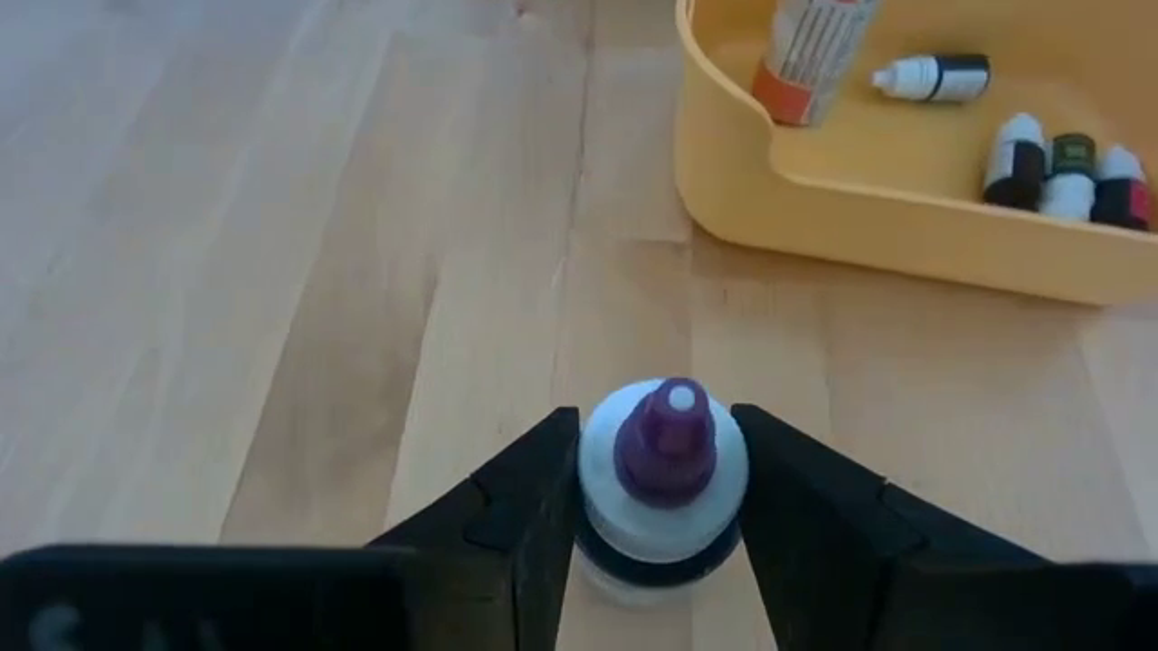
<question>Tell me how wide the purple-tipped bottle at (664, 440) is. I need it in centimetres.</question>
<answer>1.4 centimetres.</answer>
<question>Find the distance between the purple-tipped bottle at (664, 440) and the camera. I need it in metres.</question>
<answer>0.082 metres.</answer>
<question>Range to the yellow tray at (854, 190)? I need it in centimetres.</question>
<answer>17.6 centimetres.</answer>
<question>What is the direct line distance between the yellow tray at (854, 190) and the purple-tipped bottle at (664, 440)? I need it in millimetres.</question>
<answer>131 millimetres.</answer>
